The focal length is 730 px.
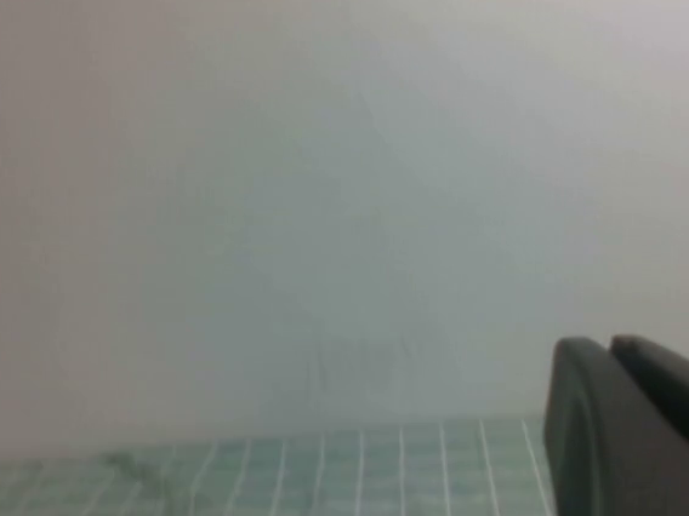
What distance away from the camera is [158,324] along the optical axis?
88.9 centimetres

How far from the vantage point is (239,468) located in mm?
882

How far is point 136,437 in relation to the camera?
3.154 ft

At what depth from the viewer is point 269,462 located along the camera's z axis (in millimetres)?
886

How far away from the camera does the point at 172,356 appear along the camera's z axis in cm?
90.4

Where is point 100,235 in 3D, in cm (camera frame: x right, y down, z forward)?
(-28.7, -2.6, 85.6)

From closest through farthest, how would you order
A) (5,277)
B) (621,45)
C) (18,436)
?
(621,45) → (5,277) → (18,436)

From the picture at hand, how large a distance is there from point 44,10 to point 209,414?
1.682 feet

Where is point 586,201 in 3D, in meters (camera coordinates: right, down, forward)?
(0.251, -0.059, 0.774)

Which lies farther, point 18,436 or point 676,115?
point 18,436

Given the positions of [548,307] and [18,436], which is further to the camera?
[18,436]

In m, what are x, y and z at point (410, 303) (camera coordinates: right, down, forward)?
(0.075, 0.052, 0.837)

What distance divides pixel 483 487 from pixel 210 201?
42.6 cm

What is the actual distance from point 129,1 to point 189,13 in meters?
0.07

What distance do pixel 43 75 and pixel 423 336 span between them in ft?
1.69

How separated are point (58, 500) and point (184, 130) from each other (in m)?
0.48

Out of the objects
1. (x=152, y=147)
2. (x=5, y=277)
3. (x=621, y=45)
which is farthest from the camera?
(x=5, y=277)

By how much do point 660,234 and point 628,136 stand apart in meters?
0.11

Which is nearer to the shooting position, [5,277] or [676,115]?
[676,115]

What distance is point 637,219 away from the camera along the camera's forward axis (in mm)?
775

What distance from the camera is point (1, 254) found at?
2.903 feet

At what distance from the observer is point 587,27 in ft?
2.37

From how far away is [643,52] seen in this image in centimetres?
72.2
